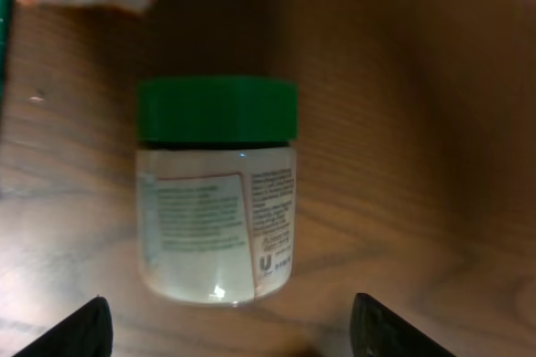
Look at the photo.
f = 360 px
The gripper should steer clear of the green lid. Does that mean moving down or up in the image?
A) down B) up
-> A
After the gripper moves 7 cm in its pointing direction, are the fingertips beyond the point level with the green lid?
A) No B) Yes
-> B
